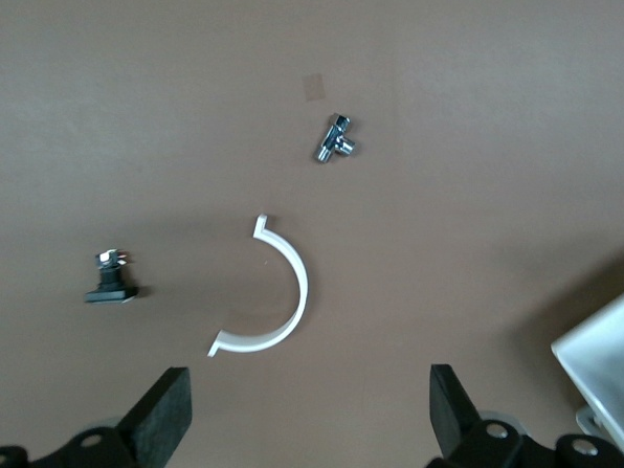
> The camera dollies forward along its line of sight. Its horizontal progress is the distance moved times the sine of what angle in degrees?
roughly 13 deg
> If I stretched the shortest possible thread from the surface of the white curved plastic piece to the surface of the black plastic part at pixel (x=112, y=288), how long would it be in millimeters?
roughly 114 millimetres
